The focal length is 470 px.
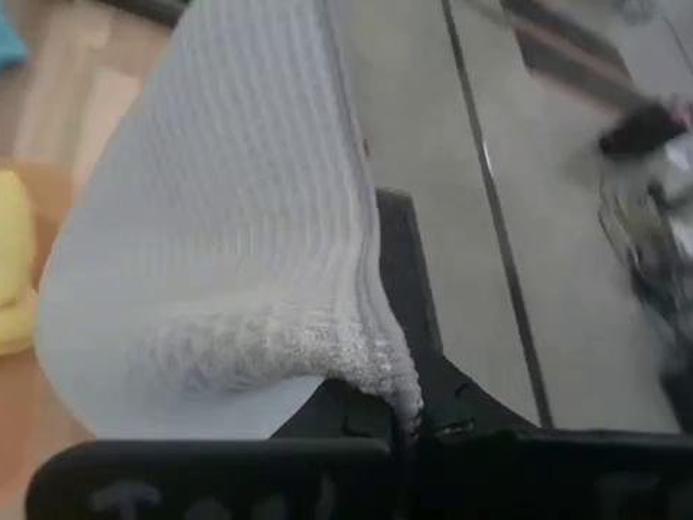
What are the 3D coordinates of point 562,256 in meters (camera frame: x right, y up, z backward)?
(1.084, 0.018, -2.388)

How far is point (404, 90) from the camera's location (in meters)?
2.351

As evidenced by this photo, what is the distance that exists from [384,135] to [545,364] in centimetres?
120.2

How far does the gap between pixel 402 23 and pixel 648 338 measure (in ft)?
7.018

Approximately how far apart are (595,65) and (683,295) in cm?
203.3

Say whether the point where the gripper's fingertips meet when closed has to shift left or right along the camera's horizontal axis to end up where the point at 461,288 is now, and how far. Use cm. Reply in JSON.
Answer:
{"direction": "right", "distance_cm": 45.8}

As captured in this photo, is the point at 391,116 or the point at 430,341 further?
the point at 391,116

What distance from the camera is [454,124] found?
2.426 m

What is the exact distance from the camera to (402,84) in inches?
93.00

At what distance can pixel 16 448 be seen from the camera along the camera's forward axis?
343mm

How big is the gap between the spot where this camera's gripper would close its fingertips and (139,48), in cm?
58.7

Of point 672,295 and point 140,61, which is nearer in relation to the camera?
point 140,61

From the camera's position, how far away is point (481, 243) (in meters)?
2.117

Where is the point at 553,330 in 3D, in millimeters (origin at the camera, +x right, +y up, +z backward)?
(919, -312, -2104)

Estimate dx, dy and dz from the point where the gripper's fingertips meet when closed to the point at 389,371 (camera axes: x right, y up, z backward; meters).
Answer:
(0.001, 0.000, 0.028)

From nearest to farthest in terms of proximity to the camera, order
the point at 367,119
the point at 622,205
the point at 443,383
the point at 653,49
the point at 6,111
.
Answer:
the point at 443,383 < the point at 6,111 < the point at 367,119 < the point at 622,205 < the point at 653,49

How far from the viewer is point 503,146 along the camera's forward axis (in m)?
2.566

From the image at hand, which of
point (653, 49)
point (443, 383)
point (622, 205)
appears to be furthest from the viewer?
point (653, 49)

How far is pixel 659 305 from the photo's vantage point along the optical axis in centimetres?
261.7

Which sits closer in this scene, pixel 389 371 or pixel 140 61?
pixel 389 371

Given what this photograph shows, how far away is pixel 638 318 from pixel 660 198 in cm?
99.2

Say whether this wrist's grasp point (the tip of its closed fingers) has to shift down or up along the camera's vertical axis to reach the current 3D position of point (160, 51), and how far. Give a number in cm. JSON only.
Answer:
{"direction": "up", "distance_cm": 27.9}

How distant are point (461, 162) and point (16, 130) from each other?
210.4 cm

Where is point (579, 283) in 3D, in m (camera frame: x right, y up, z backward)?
(1.156, -0.119, -2.357)

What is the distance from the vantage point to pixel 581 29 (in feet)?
12.884

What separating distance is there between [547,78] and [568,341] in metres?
1.987

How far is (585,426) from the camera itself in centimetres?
192.6
